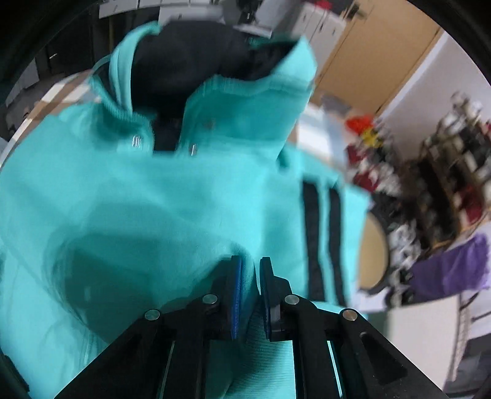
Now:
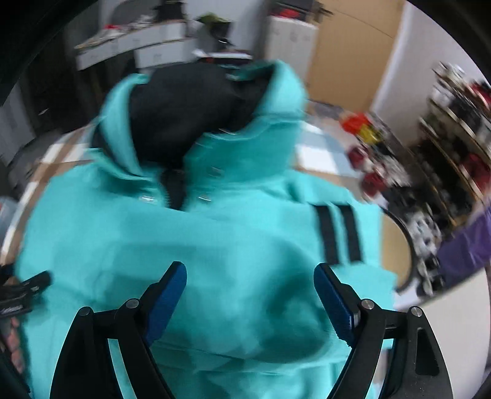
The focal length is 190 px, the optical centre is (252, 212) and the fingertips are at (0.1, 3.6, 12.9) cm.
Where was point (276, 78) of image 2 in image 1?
[290, 50]
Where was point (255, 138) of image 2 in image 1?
[254, 96]
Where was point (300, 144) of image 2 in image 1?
[301, 126]
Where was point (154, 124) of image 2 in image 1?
[159, 69]
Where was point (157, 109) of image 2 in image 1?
[165, 55]
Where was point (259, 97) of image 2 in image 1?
[268, 63]
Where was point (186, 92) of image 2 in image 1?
[197, 44]
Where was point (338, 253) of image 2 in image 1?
[319, 234]
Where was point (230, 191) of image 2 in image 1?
[219, 147]
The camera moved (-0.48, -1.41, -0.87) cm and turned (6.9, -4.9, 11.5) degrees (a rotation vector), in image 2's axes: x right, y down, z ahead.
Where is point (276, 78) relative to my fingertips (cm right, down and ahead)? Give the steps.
Same point in image 1: (290, 50)
Lens distortion: too large to triangulate
Estimated depth ≈ 16.2 cm
Right of the camera ≈ 2.5 cm
Down from the camera ≈ -14.1 cm
From the fingertips = (right, down, depth) - fingertips = (2.5, -14.1, 16.2) - (0.1, 3.6, 12.9) = (2.4, -17.7, 3.3) cm
Between the fingers? no
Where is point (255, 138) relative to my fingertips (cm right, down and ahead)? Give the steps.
Same point in image 1: (254, 96)
Lens distortion: too large to triangulate
Estimated depth ≈ 16.8 cm
Right of the camera ≈ 0.2 cm
Down from the camera ≈ -6.9 cm
From the fingertips = (right, down, depth) - fingertips = (0.2, -6.9, 16.8) - (0.1, 3.6, 12.9) = (0.1, -10.5, 3.9) cm
Between the fingers? no
